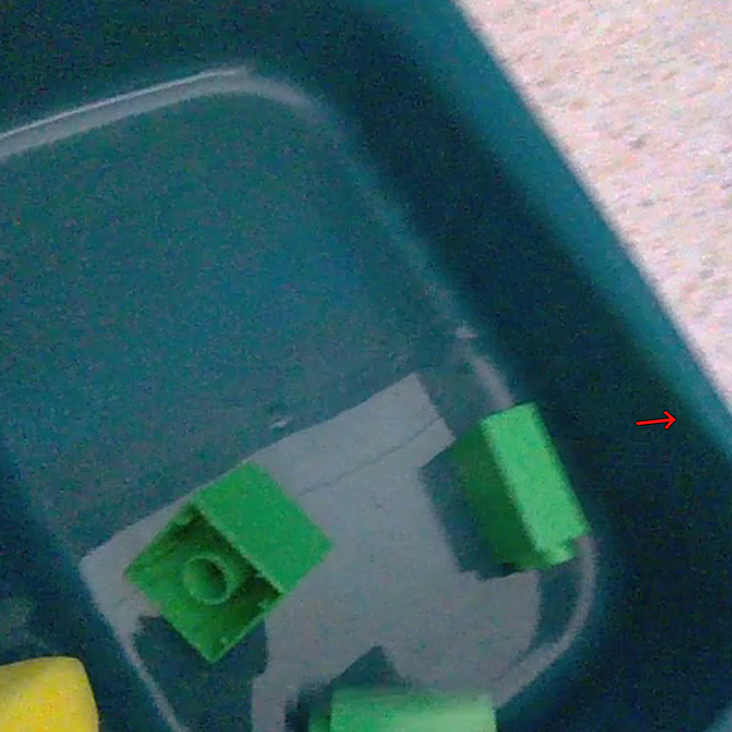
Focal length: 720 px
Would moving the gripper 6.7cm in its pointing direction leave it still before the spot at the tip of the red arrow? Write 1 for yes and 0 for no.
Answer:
1
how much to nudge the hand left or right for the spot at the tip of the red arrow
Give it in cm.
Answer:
About 5.8cm right.
